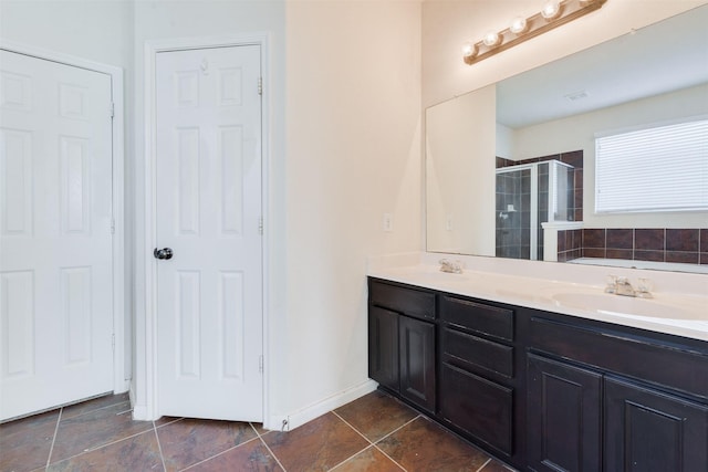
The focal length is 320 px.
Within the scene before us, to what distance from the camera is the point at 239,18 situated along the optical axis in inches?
67.0

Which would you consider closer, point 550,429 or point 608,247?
point 550,429

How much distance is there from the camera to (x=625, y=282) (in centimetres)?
141

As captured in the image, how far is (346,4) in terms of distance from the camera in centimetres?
194

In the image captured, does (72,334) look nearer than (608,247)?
No

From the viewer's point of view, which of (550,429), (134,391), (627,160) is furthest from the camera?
(134,391)

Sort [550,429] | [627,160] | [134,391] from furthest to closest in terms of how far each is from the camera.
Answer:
[134,391], [627,160], [550,429]

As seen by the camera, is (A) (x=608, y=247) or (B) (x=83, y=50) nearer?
(A) (x=608, y=247)

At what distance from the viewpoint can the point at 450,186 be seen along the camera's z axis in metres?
2.26

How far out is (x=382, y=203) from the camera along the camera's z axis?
2168 millimetres

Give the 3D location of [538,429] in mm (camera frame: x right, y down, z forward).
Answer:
(741, 779, 1294)

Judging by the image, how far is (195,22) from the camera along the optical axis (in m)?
1.72

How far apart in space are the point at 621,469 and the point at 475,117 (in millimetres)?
1864

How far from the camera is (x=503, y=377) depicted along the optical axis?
1399 mm

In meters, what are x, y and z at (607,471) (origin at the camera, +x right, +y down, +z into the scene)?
(0.88, 0.82, 1.12)

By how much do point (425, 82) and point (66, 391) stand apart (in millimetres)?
3087

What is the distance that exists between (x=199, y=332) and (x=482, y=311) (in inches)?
58.6

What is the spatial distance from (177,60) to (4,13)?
0.97m

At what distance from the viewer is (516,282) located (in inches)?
69.2

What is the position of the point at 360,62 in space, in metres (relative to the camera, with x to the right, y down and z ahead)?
(0.04, -1.10, 2.03)

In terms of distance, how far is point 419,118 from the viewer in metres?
2.38

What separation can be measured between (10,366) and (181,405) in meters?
0.99

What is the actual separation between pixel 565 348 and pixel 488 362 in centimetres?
34
